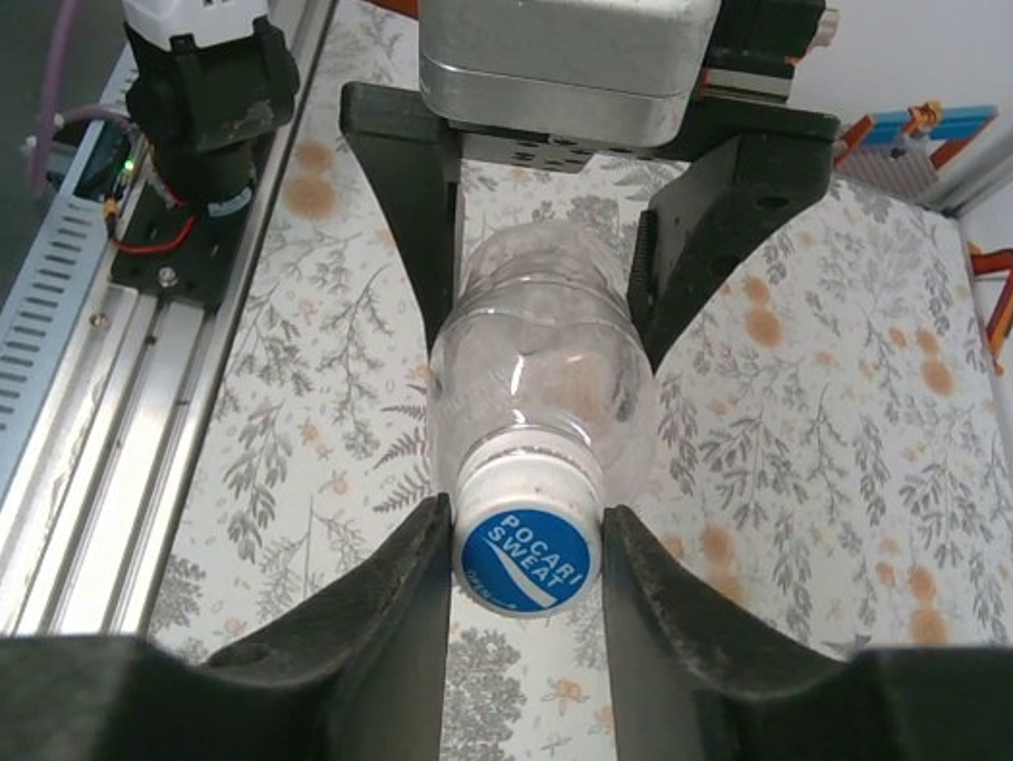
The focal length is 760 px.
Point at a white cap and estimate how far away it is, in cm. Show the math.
Position in the image: (527, 532)
Edges: (526, 617), (530, 430)
Size in the image = √((530 - 526)² + (617 - 430)²) = 187 px
True size ≈ 3.7 cm
Depth = focal length × true size / size in the image = 760 × 3.7 / 187 = 15.0 cm
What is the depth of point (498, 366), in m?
0.179
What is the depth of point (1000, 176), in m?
0.858
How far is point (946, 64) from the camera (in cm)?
76.8
